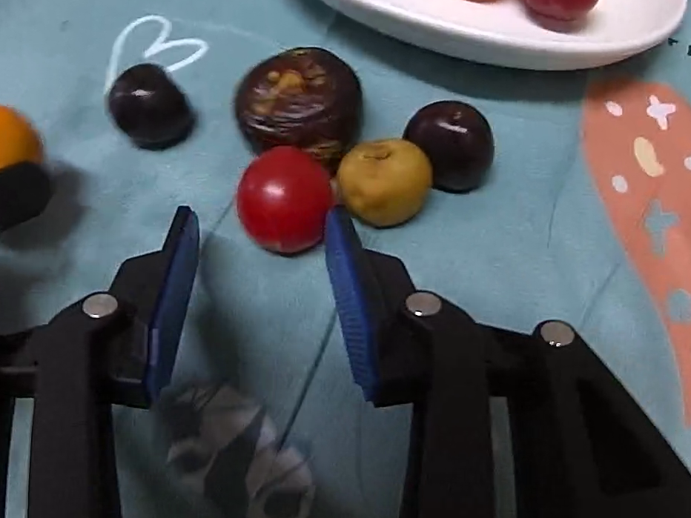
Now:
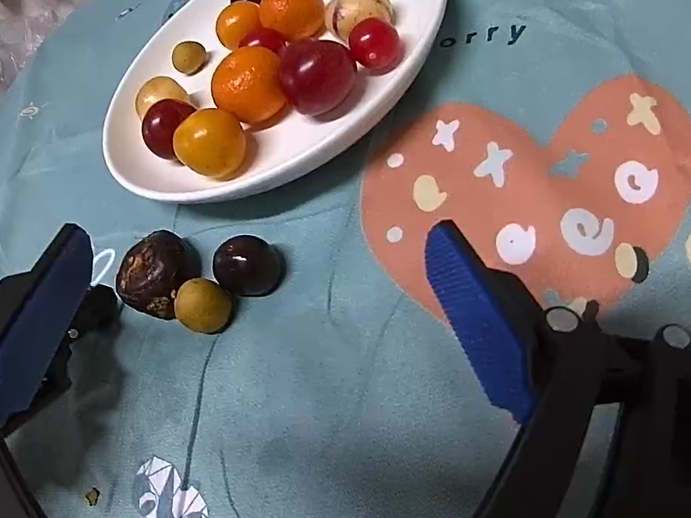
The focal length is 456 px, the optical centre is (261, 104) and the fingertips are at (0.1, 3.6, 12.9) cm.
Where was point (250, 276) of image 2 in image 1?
[460, 163]
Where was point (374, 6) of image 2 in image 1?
out of view
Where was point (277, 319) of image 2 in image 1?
[480, 230]
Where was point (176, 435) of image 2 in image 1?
[281, 357]
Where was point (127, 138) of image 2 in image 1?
out of view
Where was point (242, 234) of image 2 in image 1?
[465, 100]
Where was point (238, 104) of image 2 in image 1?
out of view
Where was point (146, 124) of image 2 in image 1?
out of view
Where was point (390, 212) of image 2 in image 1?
[612, 157]
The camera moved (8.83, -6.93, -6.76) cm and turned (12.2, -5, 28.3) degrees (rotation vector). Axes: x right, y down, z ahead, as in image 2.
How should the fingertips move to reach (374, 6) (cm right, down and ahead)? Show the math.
In image 1: out of view, so can't triangulate
Depth by eye ≈ 25.7 cm
Right of the camera ≈ 6.6 cm
Down from the camera ≈ -5.7 cm
Offset = (right, down, depth) - fingertips = (6.6, -5.7, 25.7) - (0.1, 3.6, 12.9) = (6.5, -9.3, 12.8) cm
Would the fingertips close on that exact spot? no
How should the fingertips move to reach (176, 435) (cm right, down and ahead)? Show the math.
In image 1: (281, 357)
Lens distortion: too large to triangulate
Depth by eye ≈ 16.0 cm
Right of the camera ≈ -3.8 cm
Down from the camera ≈ 14.7 cm
Offset = (right, down, depth) - fingertips = (-3.8, 14.7, 16.0) - (0.1, 3.6, 12.9) = (-3.9, 11.1, 3.1) cm
Would the fingertips close on that exact spot? no
